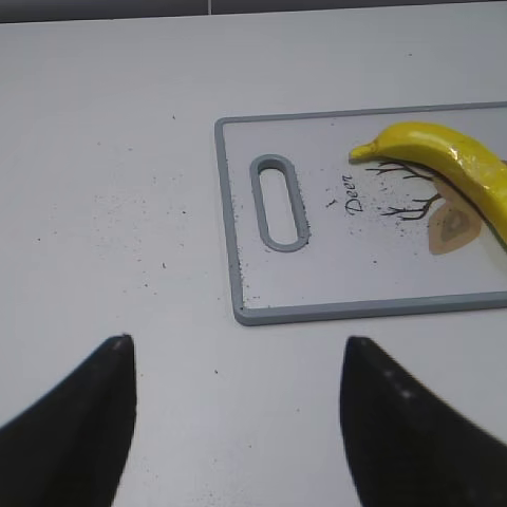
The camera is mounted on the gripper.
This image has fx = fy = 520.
1. Is the board at (332,277) left or right of the gripper, and by how much, in inches?
right 2.9 inches
2. How much more must the gripper move forward for its fingers to be level with the board at (332,277), in inches?
10.1 inches
